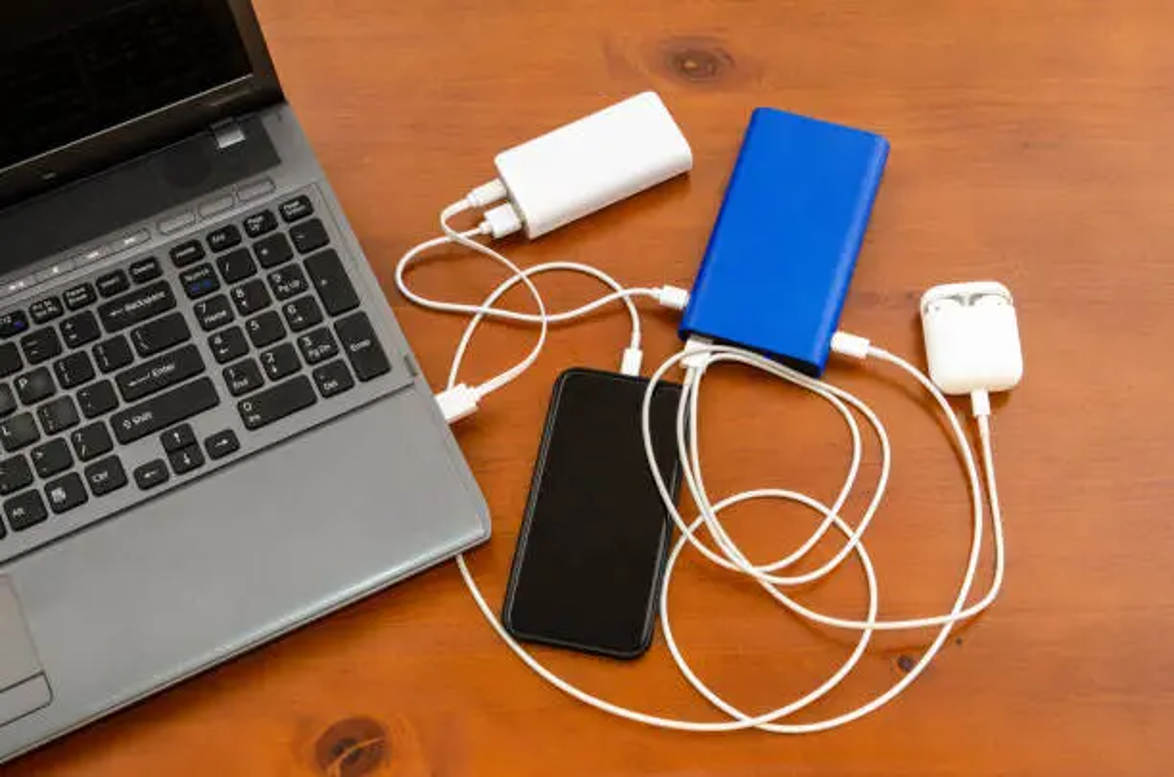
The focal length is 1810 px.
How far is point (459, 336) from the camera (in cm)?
97.9
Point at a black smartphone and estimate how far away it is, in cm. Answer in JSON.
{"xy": [595, 518], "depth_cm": 93.2}
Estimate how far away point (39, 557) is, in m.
0.897
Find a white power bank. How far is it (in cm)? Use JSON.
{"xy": [593, 164], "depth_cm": 99.4}
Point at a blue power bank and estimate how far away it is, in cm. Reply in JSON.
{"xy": [787, 238], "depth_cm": 97.2}
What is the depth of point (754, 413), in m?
0.958
